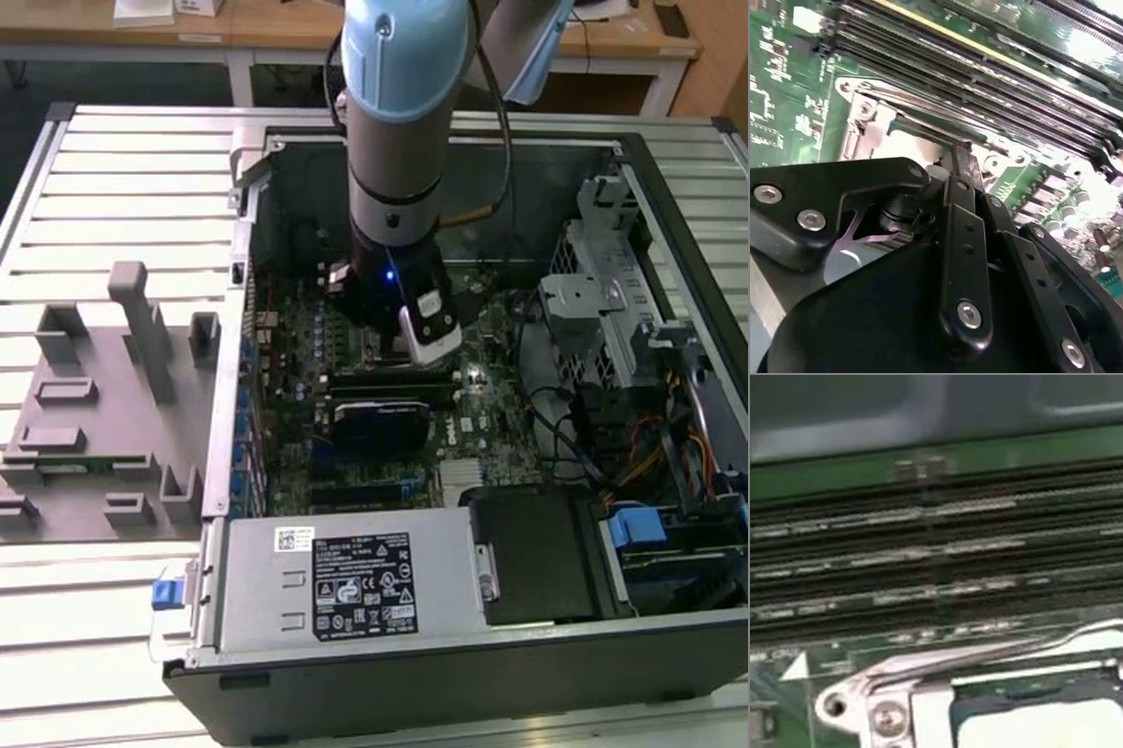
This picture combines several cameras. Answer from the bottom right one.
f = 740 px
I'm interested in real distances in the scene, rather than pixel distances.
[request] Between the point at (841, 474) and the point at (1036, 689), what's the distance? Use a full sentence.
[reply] From the point at (841, 474) to the point at (1036, 689) it is 2.8 in.
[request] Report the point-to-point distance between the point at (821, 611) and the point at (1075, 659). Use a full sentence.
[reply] The vector from the point at (821, 611) to the point at (1075, 659) has a length of 2.4 in.
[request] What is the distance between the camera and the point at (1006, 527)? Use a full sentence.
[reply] The point at (1006, 527) appears at a camera distance of 7.2 in.
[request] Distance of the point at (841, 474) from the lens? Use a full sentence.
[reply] Looking through the camera, the point at (841, 474) is about 7.4 in away.
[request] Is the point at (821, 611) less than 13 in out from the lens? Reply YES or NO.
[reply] YES.
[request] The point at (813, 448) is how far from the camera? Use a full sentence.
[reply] The point at (813, 448) appears at a camera distance of 7.5 in.
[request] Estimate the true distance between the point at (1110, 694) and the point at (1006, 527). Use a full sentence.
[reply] A straight line from the point at (1110, 694) to the point at (1006, 527) would be 1.9 in long.
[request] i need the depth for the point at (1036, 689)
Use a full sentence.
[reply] Along the camera's viewing axis, the point at (1036, 689) is 6.8 in out.
